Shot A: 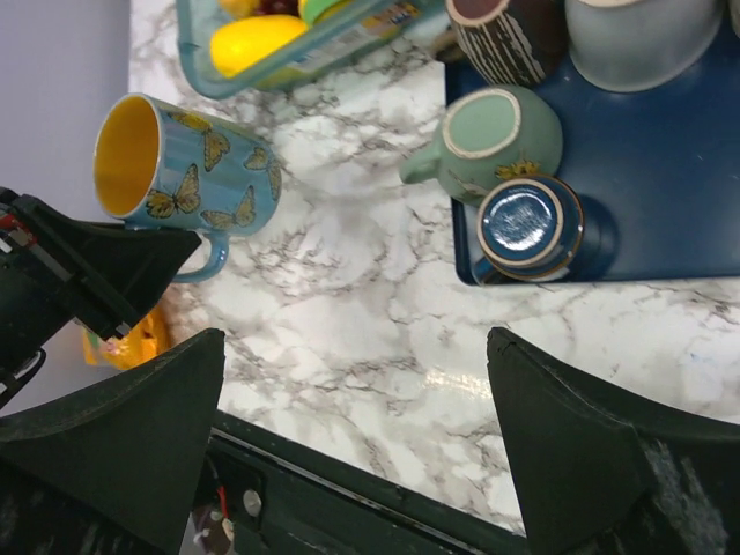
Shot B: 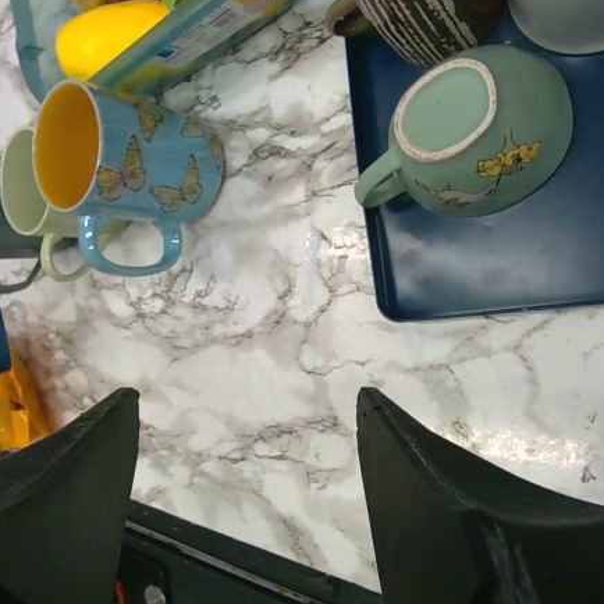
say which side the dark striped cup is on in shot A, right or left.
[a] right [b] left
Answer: [a] right
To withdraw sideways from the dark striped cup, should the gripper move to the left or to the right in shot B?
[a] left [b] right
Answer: [a] left
